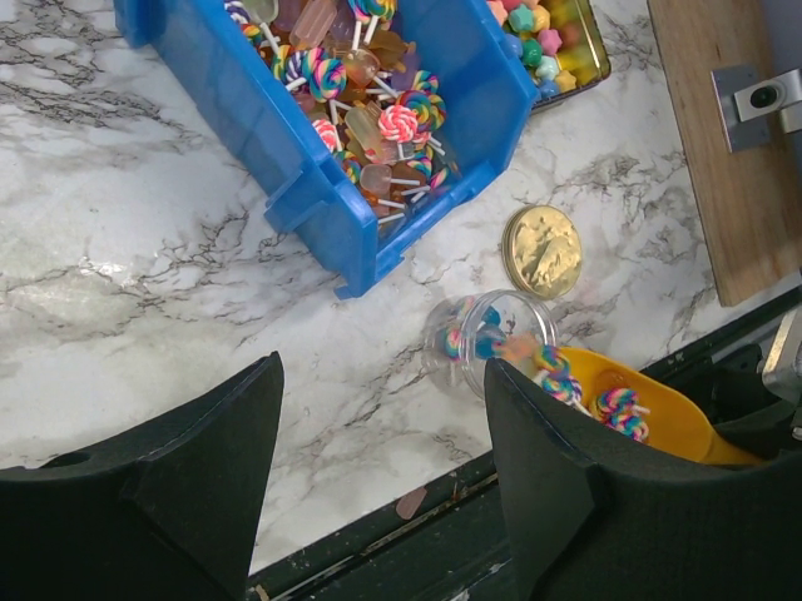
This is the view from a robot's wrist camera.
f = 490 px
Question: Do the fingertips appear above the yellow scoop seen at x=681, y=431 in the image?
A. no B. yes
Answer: B.

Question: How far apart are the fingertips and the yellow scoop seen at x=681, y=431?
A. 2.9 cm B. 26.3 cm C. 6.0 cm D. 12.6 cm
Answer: B.

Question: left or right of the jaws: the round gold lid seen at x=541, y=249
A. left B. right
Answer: B.

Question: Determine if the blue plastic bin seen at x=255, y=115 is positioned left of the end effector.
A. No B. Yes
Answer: B.

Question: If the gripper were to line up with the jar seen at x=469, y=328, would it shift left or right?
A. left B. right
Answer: B.

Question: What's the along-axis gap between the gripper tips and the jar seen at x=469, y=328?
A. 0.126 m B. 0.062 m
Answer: A.

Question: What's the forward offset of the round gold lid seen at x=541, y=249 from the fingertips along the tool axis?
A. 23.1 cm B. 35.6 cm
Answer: A.

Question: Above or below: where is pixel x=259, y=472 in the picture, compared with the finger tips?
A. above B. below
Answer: B.

